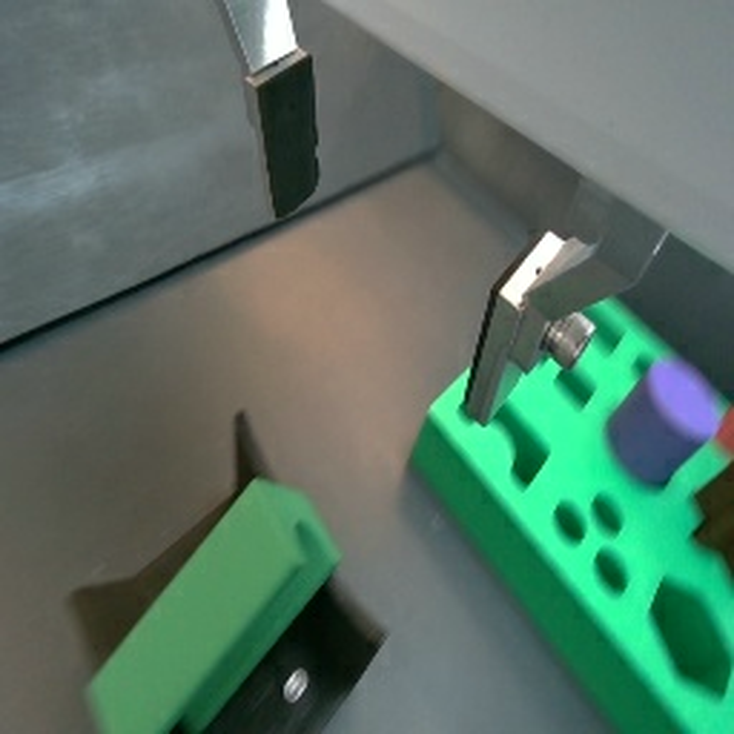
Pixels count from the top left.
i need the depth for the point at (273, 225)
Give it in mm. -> Seen from the camera, the point at (273, 225) lies at a depth of 447 millimeters.
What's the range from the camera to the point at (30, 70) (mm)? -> The point at (30, 70) is at a depth of 327 millimeters.
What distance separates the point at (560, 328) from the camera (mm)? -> In this image, the depth of the point at (560, 328) is roughly 112 millimeters.
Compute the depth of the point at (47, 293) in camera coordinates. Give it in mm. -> The point at (47, 293) is at a depth of 332 millimeters.
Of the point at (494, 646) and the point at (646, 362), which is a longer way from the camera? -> Comparing the point at (494, 646) with the point at (646, 362), the object at greater depth is the point at (646, 362).
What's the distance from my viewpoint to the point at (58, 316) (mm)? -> From the lens, the point at (58, 316) is about 336 millimeters away.
